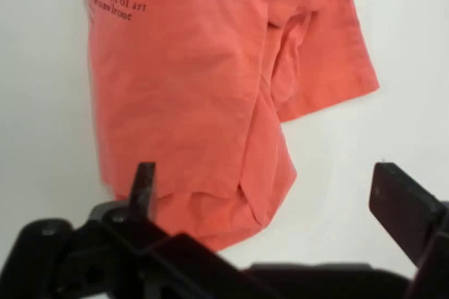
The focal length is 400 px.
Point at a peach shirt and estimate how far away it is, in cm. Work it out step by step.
Pixel: (183, 69)
Opposite edges: (92, 94), (376, 75)
Size in pixels = √((376 − 92)² + (94 − 75)²) = 285 px
Actual size ≈ 26.0 cm
Depth = focal length × actual size / size in pixels = 400 × 26.0 / 285 = 36.5 cm
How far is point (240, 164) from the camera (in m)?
0.40
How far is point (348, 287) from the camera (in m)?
0.09
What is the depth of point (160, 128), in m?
0.37
